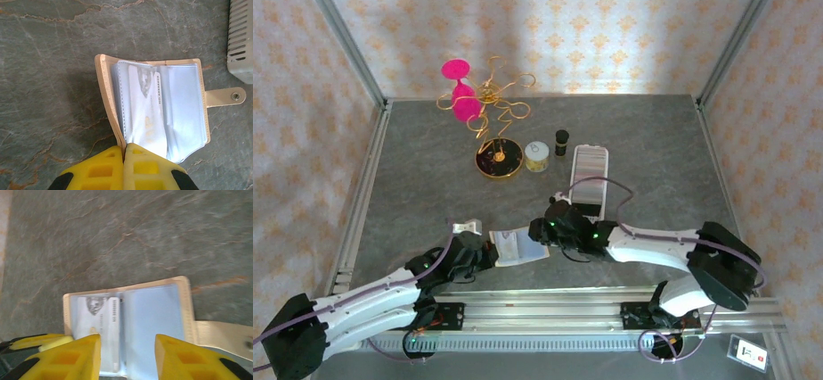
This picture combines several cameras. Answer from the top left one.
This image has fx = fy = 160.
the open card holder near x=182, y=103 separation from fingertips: 10.1 cm.
